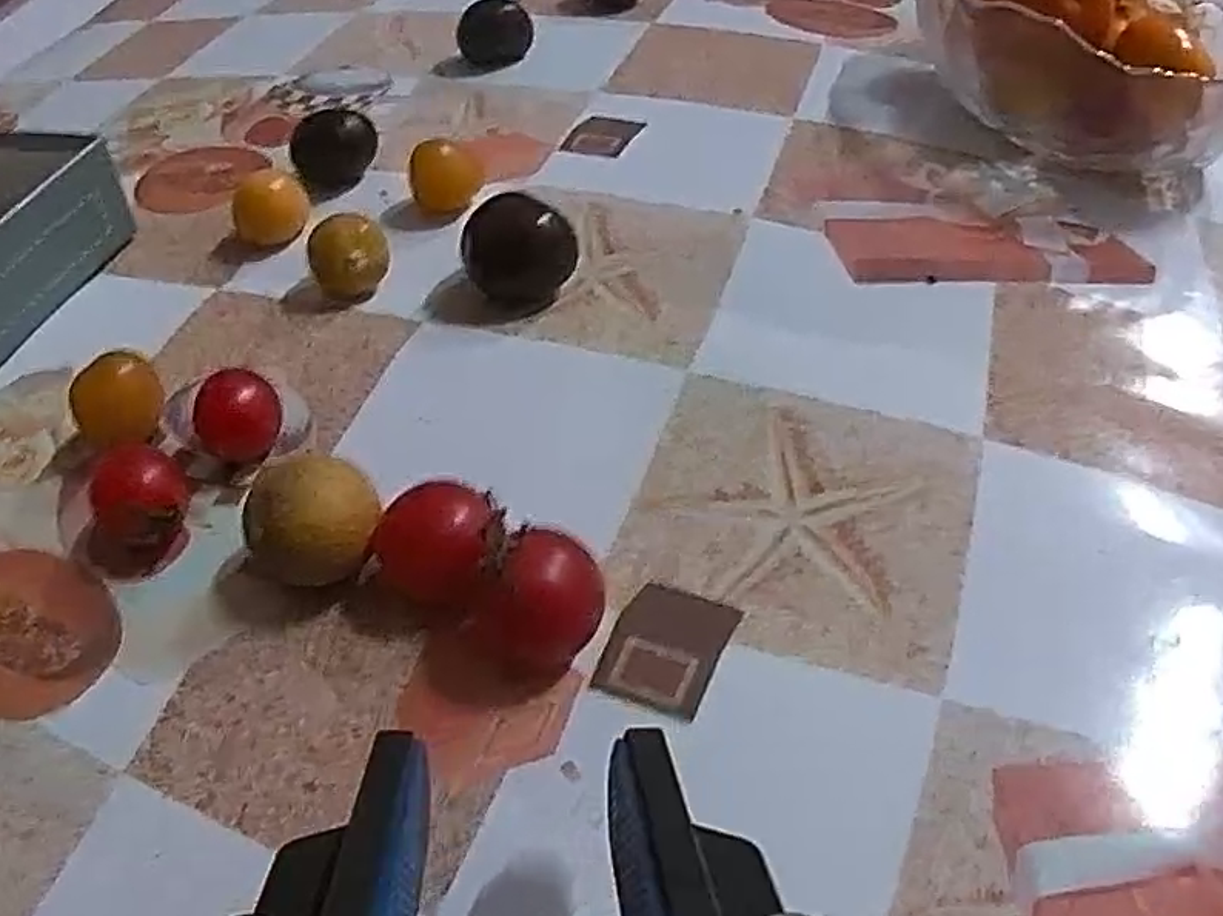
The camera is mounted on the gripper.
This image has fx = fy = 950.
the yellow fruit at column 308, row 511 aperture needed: 1.0 inches.
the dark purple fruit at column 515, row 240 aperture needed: 1.1 inches.
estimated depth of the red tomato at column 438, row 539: 6.4 inches.
